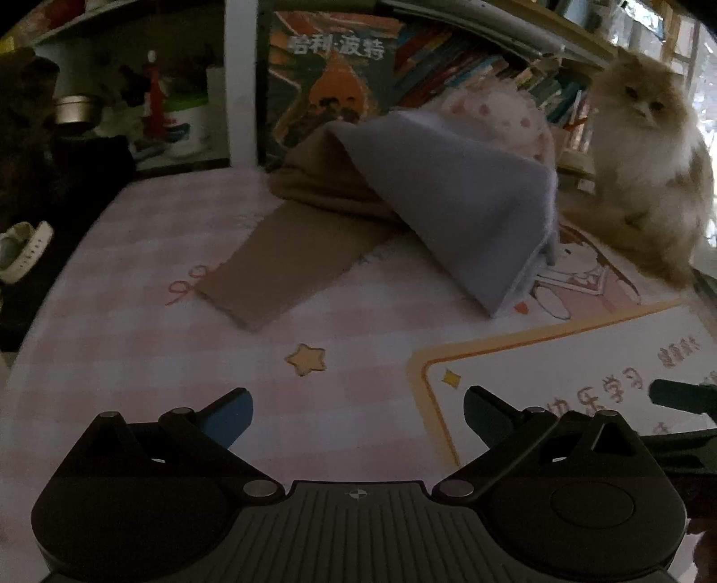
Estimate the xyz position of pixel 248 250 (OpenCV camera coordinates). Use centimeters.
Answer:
(-10.0, -5.2, 28.5)

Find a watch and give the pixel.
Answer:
(26,252)

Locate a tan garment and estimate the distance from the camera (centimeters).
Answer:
(287, 250), 28.7 centimeters

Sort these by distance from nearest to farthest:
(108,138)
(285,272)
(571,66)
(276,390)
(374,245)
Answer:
(276,390) → (285,272) → (374,245) → (108,138) → (571,66)

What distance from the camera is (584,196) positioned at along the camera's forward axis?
501 millimetres

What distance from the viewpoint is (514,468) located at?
0.208 feet

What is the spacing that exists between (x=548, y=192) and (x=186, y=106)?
0.506 meters

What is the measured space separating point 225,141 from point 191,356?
40.5 cm

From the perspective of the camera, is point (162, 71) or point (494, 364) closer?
point (494, 364)

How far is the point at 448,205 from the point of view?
0.240m

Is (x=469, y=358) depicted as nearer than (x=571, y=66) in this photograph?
Yes

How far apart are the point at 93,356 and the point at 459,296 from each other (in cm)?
30.2

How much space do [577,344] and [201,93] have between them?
616 millimetres

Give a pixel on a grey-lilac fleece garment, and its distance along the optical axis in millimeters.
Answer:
(453, 202), 237 millimeters

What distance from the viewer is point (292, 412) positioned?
7.44 inches

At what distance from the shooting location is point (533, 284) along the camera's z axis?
0.995ft

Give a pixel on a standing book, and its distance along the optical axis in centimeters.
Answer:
(331, 67), 34.3 centimeters

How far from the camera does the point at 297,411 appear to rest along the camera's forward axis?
190 mm

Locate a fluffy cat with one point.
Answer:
[645,148]

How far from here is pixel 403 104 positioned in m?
0.483

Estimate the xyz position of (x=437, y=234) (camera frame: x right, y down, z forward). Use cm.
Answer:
(6.3, -6.0, 26.2)

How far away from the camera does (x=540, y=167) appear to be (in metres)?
0.212
